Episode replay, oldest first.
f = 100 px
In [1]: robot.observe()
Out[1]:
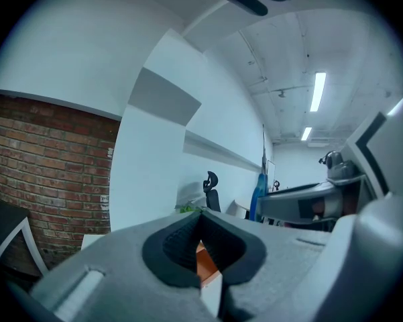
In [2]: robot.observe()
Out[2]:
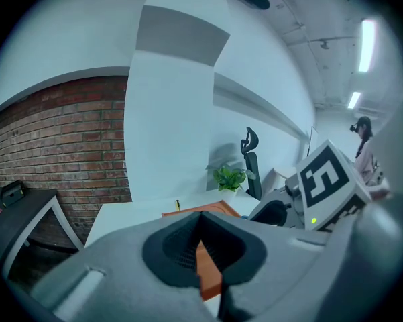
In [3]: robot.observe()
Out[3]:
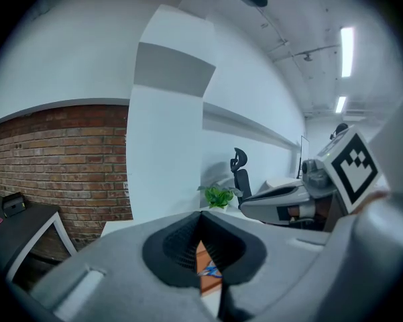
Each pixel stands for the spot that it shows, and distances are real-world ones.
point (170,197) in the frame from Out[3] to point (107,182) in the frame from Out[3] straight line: 0.45 m.
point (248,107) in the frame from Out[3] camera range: 0.88 m.
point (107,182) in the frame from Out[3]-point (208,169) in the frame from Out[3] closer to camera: Point (107,182) in the frame from Out[3].
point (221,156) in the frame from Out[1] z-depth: 1.39 m.
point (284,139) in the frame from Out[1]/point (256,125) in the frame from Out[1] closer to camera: Point (256,125) in the frame from Out[1].
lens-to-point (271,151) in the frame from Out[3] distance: 1.50 m.
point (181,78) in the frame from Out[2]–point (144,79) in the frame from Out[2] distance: 0.17 m.
